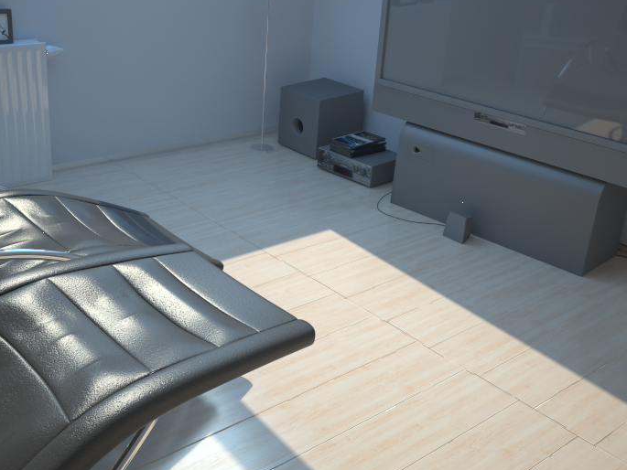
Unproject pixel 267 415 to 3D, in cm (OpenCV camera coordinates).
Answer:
(-16, 62, 283)

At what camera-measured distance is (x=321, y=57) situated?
18.9 ft

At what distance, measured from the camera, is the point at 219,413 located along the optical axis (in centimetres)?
282

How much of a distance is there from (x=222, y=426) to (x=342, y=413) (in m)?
0.42

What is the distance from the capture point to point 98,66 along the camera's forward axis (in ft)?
15.7

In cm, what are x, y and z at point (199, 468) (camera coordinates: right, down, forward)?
(-35, 73, 256)

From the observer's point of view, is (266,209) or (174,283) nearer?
(174,283)

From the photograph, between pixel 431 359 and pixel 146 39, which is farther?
pixel 146 39

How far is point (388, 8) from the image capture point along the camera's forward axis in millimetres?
4459

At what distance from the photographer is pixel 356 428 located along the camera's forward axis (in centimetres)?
280

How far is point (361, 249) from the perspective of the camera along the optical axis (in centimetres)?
412

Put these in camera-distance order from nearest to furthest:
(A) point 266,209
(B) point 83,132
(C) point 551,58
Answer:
(C) point 551,58 → (A) point 266,209 → (B) point 83,132

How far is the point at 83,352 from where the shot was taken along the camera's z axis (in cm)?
188

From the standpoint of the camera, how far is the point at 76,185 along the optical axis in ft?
15.3

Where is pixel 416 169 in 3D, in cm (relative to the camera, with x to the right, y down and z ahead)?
(58, -37, 455)

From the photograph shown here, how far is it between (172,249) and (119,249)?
1.39ft

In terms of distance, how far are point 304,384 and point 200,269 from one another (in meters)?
0.89

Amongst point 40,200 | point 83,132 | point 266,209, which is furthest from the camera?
point 83,132

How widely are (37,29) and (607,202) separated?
3.16 meters

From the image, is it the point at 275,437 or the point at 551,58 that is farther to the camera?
the point at 551,58

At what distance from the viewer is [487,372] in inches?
125

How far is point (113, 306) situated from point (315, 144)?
3371 mm

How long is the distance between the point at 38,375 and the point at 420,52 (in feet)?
10.2
